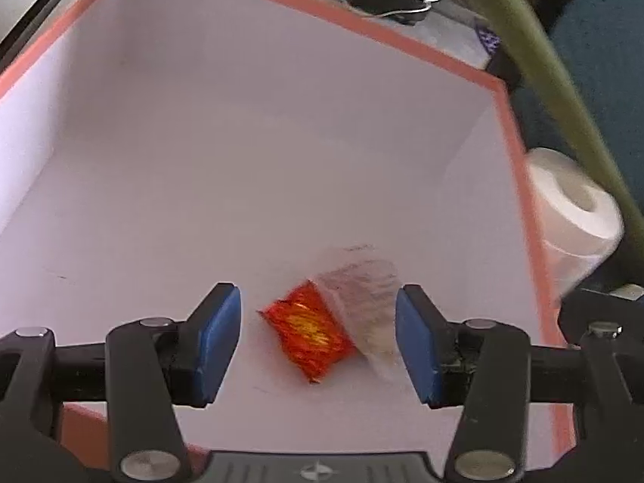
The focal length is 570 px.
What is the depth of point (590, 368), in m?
0.084
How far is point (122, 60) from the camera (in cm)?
45.4
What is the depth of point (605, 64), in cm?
43.8
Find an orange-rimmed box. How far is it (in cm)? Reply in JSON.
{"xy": [205, 122], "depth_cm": 45.2}
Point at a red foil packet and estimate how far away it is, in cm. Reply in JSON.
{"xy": [314, 340], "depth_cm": 32.9}
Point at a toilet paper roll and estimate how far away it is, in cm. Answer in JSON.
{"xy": [578, 214], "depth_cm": 38.5}
